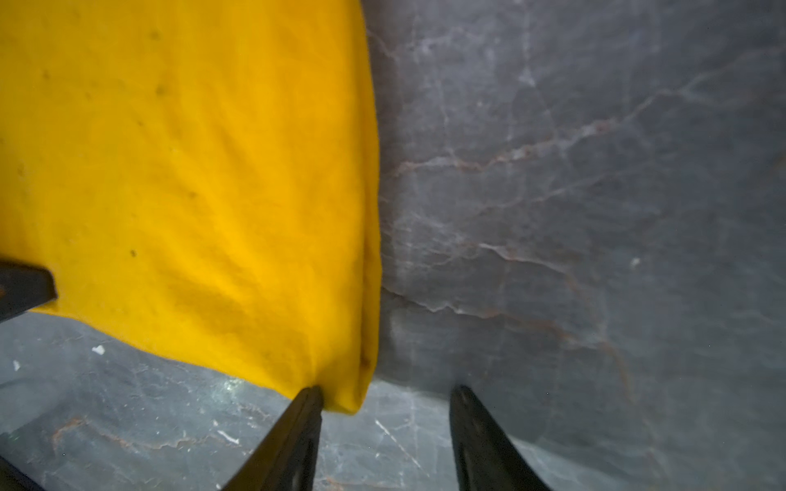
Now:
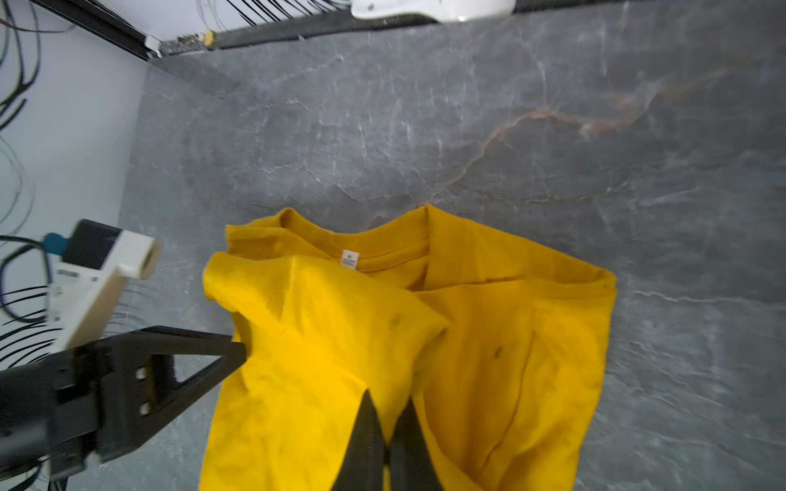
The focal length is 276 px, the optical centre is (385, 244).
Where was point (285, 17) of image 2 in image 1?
out of view
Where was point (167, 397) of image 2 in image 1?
out of view
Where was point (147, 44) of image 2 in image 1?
out of view
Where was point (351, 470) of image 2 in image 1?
on the gripper
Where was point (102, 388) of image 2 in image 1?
out of view
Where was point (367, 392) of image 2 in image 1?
moved
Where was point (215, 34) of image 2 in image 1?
out of view
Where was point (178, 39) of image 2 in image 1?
out of view
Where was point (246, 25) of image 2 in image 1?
out of view
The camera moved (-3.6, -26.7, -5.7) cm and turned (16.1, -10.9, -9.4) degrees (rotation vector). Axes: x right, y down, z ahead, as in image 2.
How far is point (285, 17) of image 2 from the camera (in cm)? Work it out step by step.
Same point in image 1: out of view, so can't triangulate
Depth by eye ≈ 28.6 cm
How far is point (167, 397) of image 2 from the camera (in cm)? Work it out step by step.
Same point in image 1: out of view, so can't triangulate
Depth by eye ≈ 18.1 cm
